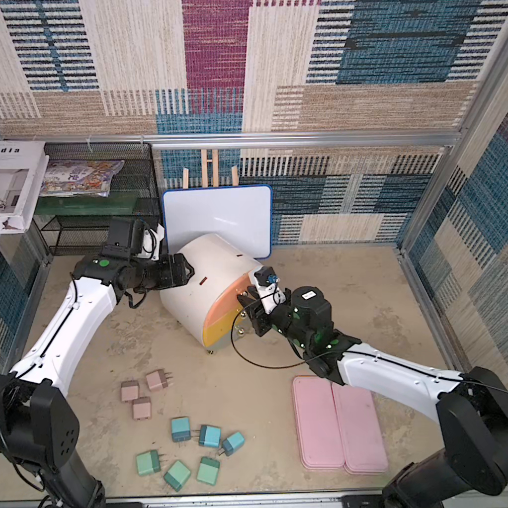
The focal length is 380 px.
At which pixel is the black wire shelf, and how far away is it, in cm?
(68, 225), 117.8 cm
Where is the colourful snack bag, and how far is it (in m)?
(62, 177), 0.857 m
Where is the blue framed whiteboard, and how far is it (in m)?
(242, 216), 1.070 m
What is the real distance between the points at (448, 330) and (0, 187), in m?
1.183
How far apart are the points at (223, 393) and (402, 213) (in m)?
0.791
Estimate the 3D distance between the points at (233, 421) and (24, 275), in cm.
76.9
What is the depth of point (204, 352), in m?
0.989
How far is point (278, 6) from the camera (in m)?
0.746
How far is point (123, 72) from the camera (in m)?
0.839
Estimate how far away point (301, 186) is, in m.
1.104
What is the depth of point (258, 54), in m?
0.817
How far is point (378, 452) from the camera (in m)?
0.816
